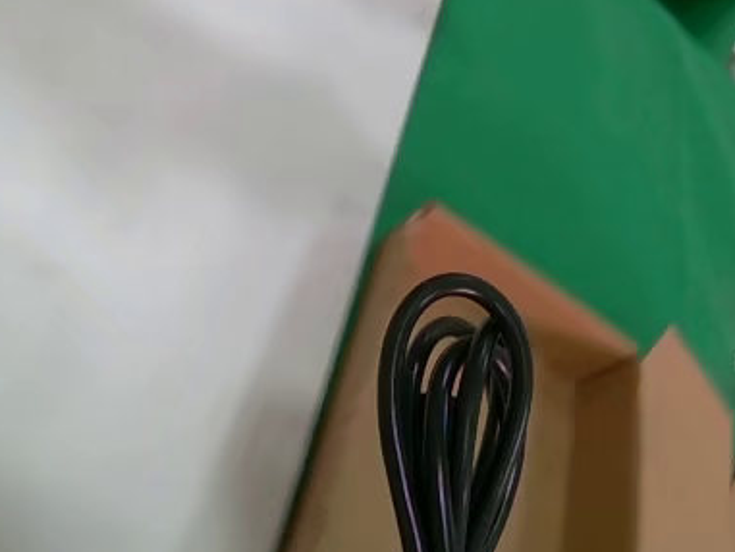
Prompt: Could you work out the distance between pixel (240, 215) and the empty box at (591, 500)? Give it in cm. No need to be exact. Digits only.
Response: 27

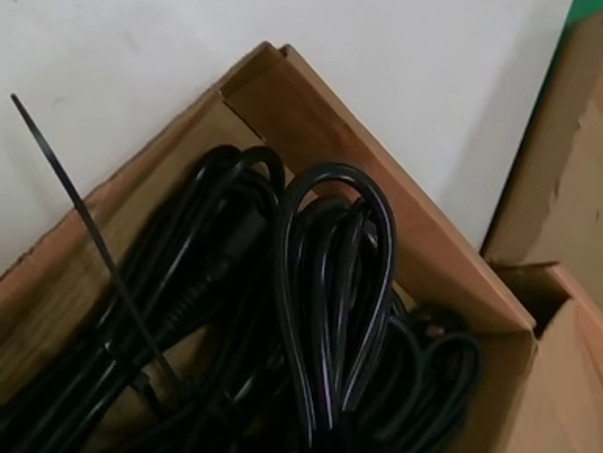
Prompt: Could you work out the distance between pixel (450, 170) and pixel (473, 315)? Give it in cm. No need to be exact. Digits only.
Response: 9

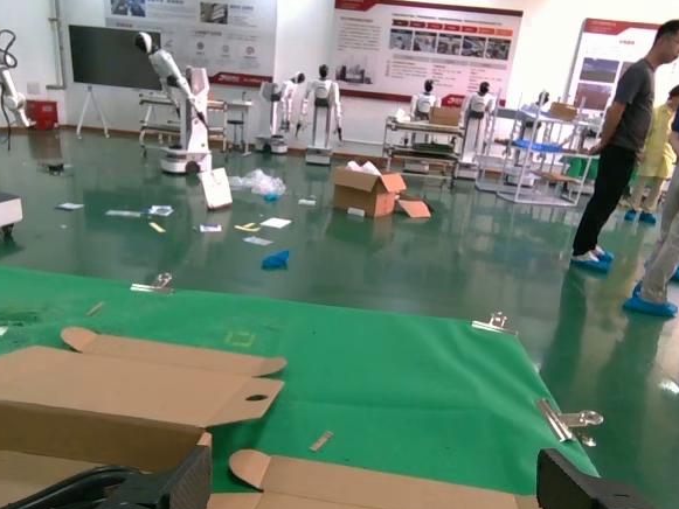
Prompt: Could you work out the distance between the lid at (368, 499) and pixel (513, 179)? Give it in cm. No need to be exact. Digits only.
Response: 606

